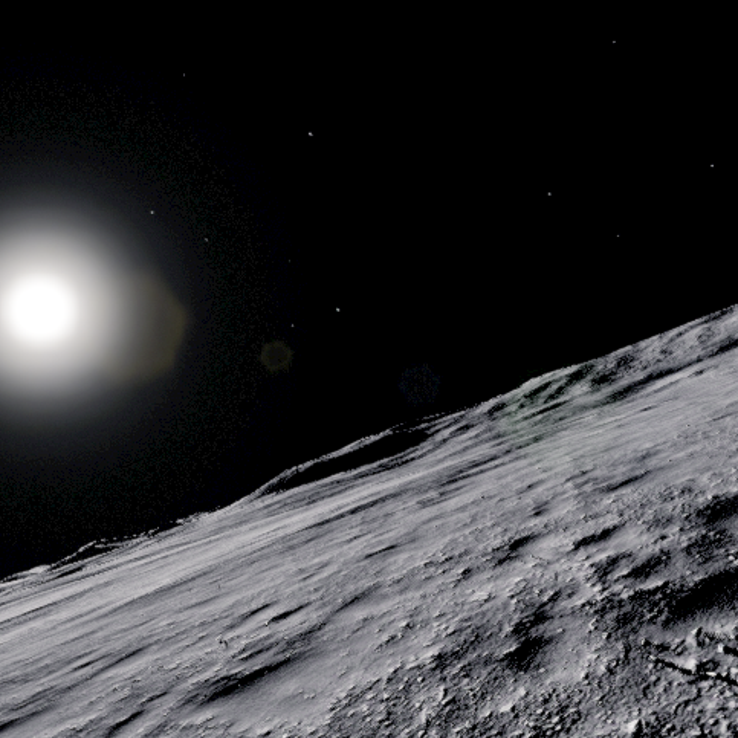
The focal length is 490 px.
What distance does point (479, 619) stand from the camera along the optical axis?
4365mm

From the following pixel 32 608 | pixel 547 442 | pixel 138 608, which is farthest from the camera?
pixel 32 608

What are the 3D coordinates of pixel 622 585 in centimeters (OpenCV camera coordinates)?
(202, 176, 408)

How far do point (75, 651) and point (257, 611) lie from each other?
16.6ft

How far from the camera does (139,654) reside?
24.0 ft

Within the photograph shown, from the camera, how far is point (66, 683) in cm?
711

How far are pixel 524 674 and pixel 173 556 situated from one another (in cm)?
3236

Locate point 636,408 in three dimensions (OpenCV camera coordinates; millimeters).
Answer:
(10890, 1697, 20916)

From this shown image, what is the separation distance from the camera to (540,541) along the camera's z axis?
6.02 m

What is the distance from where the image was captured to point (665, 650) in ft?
10.1

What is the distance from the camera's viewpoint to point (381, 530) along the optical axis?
11028 millimetres

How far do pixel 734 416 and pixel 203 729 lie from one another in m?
10.5

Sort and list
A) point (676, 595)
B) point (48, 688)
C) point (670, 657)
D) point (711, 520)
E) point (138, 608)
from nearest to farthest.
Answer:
point (670, 657), point (676, 595), point (711, 520), point (48, 688), point (138, 608)

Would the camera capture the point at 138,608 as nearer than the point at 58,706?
No

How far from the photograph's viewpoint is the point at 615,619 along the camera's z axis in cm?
360

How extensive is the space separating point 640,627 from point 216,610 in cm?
740

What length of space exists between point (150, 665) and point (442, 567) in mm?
4220

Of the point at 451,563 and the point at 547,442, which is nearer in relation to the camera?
the point at 451,563

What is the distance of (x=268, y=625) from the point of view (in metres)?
6.45

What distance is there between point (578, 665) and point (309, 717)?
2.00 m

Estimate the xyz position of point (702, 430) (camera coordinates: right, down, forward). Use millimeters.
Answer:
(6198, 1176, 9624)

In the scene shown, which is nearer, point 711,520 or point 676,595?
point 676,595

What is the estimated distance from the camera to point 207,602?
9.66 meters
